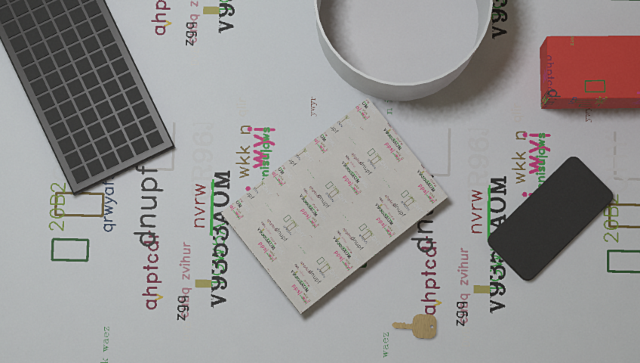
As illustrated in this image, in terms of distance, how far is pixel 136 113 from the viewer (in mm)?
2098

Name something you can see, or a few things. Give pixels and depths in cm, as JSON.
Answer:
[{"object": "key", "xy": [420, 326], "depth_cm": 208.1}, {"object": "keyboard", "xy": [82, 88], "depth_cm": 210.2}]

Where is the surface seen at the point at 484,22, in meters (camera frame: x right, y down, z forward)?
(0.186, -0.180, 2.053)

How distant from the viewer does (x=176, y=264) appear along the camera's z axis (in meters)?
2.093

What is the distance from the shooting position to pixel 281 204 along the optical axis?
2.079 meters

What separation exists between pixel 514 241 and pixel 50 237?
537 mm

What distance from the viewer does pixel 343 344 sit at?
208.1 cm

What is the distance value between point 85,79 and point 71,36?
54 millimetres

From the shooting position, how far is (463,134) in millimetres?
2113

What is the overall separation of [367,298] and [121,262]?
0.944ft

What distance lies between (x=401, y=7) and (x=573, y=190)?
29.4cm

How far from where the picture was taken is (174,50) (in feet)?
6.973

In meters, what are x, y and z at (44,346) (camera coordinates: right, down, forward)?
(-0.318, 0.190, 2.080)

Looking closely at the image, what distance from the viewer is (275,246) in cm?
207.3

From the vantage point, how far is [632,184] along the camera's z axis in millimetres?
2106
